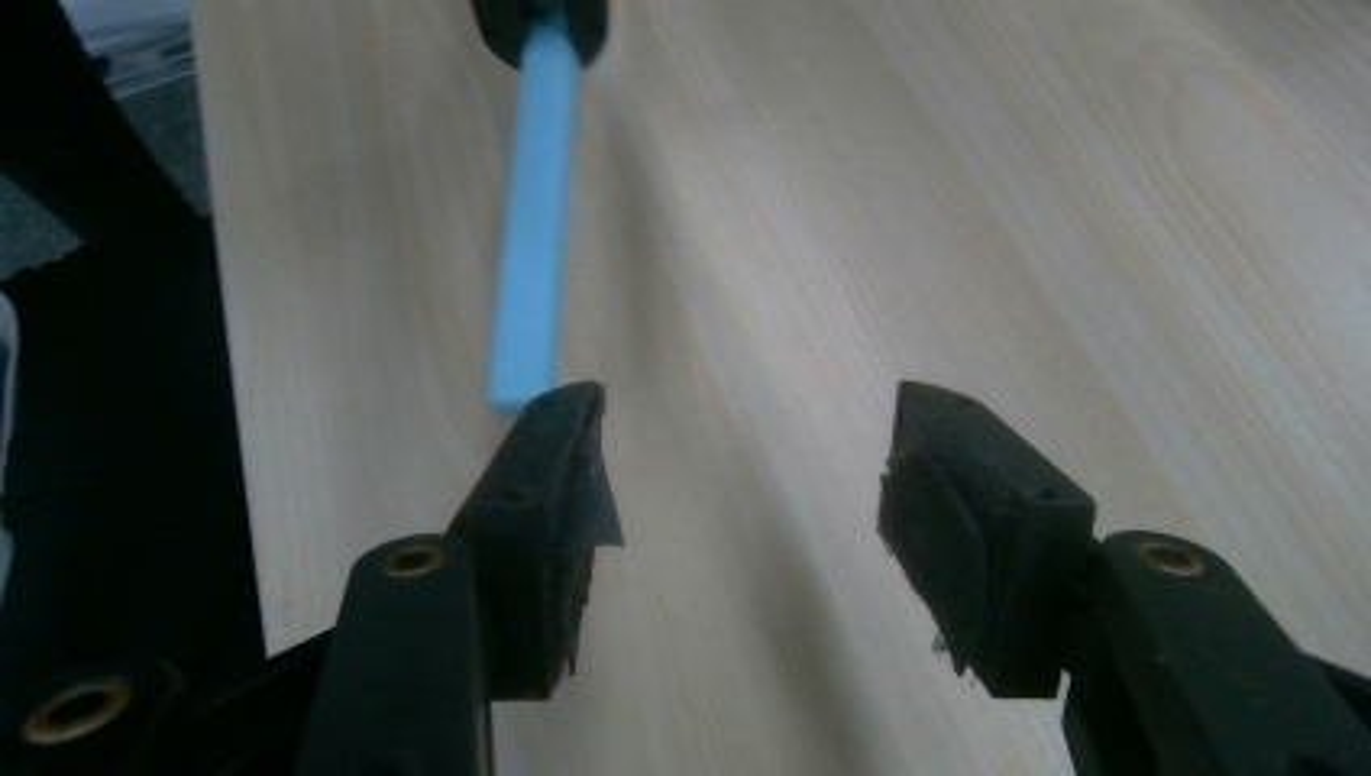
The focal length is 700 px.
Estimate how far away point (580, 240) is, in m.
0.174
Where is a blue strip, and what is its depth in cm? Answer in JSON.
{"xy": [544, 130], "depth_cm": 13.9}
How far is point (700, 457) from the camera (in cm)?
15.3
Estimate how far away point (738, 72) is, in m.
0.189
